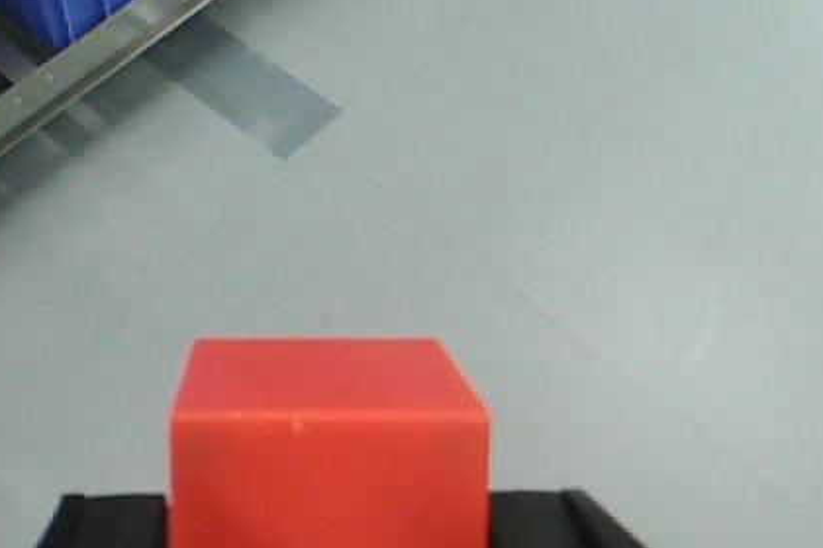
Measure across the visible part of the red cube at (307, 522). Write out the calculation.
True size ≈ 3.8 cm
Opposite edges: (169, 522), (486, 522)
Apparent size = 486 − 169 = 317 px
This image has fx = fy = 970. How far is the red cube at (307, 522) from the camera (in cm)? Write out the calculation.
Distance = focal length × true size / apparent size = 970 × 3.8 / 317 = 11.6 cm
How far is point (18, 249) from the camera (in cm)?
144.7
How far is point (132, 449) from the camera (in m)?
1.240
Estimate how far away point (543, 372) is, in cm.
124.3
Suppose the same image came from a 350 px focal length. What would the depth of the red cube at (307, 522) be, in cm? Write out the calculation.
Distance = focal length × true size / apparent size = 350 × 3.8 / 317 = 4.2 cm
